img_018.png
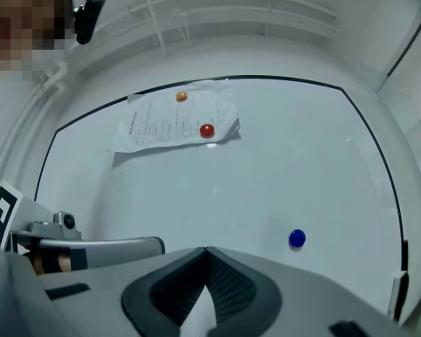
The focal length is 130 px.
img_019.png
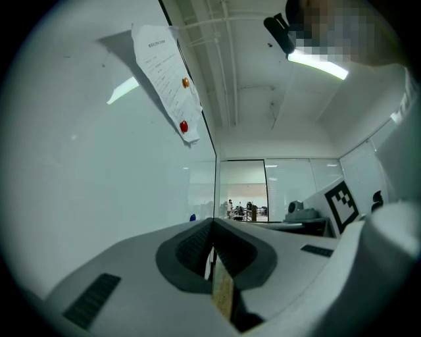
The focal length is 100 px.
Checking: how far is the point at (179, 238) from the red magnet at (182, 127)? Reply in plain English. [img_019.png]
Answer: It's about 9.1 inches.
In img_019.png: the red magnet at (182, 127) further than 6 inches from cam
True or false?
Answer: True.
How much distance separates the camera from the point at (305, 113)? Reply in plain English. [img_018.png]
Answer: 11.6 inches from the camera.
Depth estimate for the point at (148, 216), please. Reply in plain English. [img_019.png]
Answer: Close to 4.8 inches.
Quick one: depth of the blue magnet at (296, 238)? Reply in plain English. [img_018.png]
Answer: About 6.8 inches.
